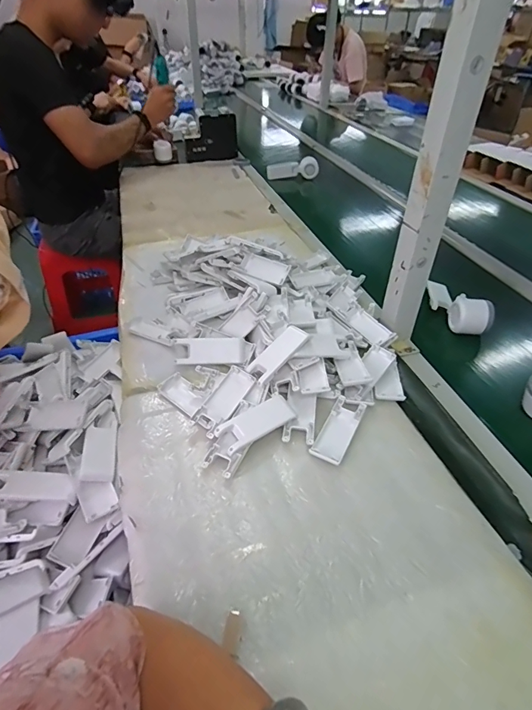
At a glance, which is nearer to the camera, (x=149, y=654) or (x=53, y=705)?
(x=53, y=705)

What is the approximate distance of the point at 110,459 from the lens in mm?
479

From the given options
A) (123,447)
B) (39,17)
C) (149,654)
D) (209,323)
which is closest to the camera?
(149,654)

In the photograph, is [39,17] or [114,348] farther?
[39,17]

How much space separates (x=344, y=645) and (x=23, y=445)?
42.1 cm

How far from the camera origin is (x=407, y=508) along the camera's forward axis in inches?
16.72

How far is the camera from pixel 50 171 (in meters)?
1.393

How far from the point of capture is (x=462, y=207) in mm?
1280

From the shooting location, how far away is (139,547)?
39.8 centimetres

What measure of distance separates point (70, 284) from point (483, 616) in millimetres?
1863

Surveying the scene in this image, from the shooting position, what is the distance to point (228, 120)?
1340 millimetres

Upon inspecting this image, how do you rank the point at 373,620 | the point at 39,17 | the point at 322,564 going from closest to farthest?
the point at 373,620
the point at 322,564
the point at 39,17

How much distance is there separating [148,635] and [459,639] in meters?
0.255

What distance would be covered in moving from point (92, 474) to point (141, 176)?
42.90 inches

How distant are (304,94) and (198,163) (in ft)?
4.658

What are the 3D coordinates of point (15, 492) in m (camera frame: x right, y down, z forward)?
(-0.286, 0.157, 0.455)

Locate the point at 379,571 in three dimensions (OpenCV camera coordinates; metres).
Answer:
(0.108, 0.207, 0.380)

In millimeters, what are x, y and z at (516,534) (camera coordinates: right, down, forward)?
(259, 185, 412)

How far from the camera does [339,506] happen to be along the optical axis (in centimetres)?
43.0

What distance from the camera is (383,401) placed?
54.7cm

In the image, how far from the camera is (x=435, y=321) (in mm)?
712

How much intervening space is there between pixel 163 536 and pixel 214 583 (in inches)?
2.84

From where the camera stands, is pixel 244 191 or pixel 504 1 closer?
pixel 504 1
